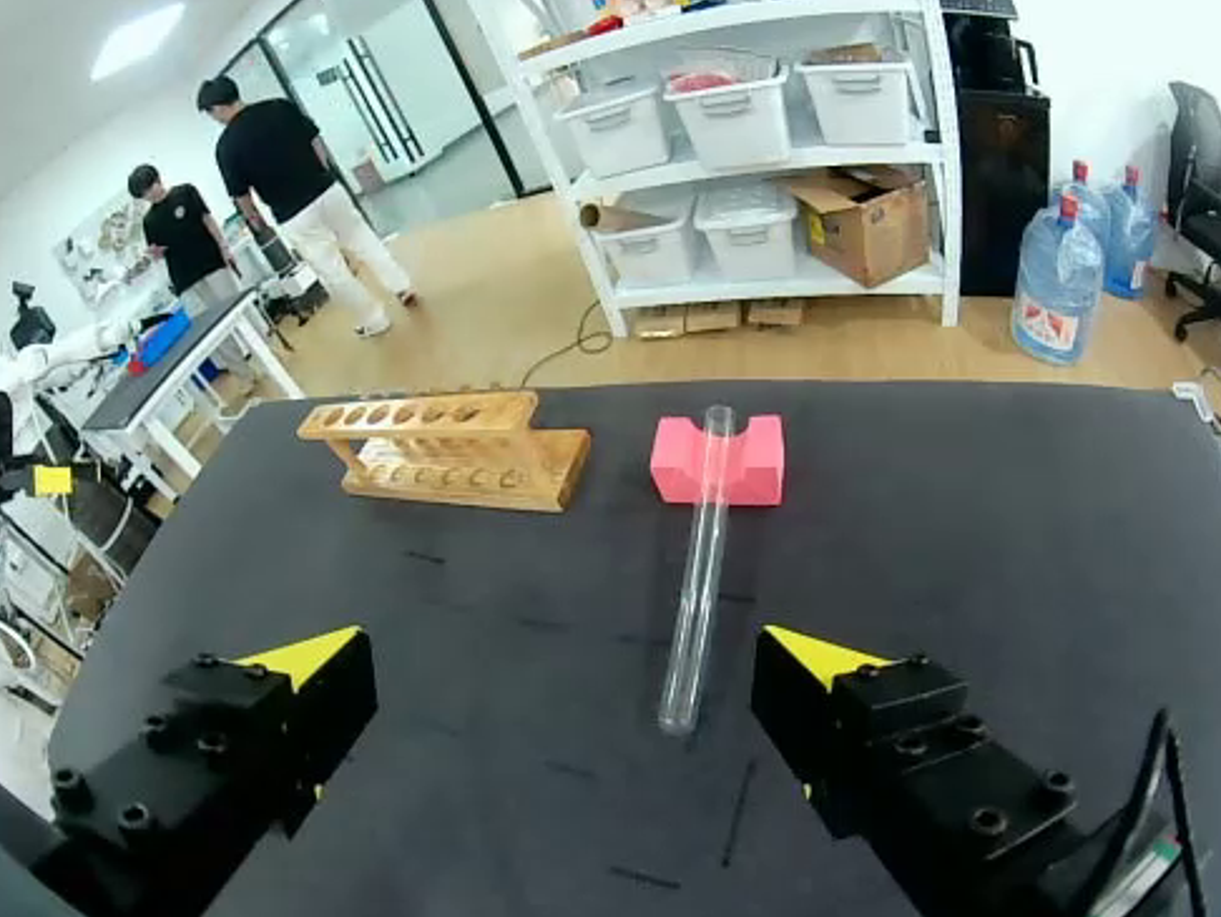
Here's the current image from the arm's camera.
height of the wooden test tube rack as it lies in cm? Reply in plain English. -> In this pose, the height of the wooden test tube rack is 8.6 centimeters.
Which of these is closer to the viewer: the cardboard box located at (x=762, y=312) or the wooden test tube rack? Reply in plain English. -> Of the wooden test tube rack and the cardboard box located at (x=762, y=312), the one nearer the lens is the wooden test tube rack.
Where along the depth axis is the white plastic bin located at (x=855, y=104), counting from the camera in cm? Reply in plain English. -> The estimated depth of the white plastic bin located at (x=855, y=104) from the camera is 95.8 centimeters.
